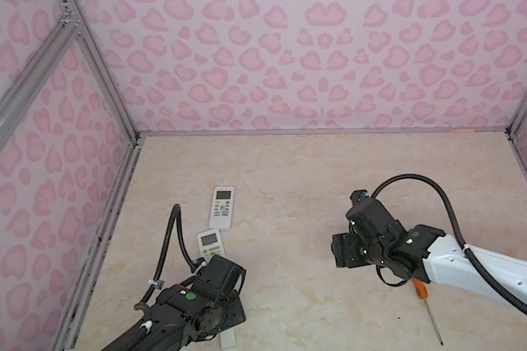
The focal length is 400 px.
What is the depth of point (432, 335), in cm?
85.0
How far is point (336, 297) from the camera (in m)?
0.899
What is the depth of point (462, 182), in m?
1.111
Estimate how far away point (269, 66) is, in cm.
109.0
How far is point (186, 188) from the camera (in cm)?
109.7
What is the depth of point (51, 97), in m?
0.888
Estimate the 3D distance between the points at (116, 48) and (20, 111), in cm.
36.1
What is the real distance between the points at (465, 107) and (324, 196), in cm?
52.5
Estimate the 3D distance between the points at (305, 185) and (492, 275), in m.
0.648
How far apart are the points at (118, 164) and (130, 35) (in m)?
0.397
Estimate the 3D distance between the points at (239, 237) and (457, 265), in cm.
58.2
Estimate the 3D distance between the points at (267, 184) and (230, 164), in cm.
13.2
